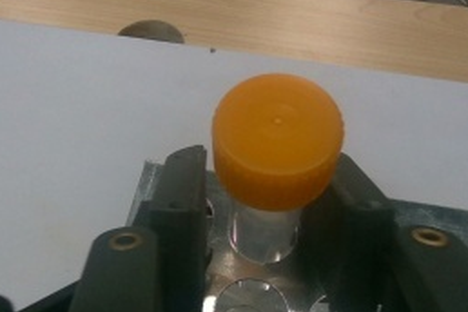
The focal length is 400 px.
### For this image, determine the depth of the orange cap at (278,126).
Estimated at 6 centimeters.

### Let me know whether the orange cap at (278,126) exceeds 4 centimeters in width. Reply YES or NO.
NO

